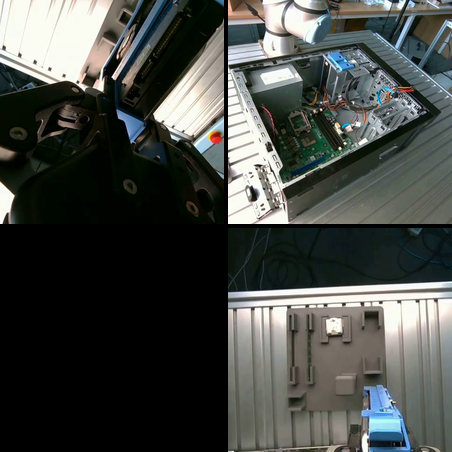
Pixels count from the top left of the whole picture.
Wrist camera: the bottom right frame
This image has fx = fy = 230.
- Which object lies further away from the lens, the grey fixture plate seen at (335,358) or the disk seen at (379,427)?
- The grey fixture plate
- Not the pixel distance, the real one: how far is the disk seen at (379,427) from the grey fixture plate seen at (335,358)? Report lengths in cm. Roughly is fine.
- Around 36cm
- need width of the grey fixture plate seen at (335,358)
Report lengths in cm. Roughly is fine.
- Around 20cm
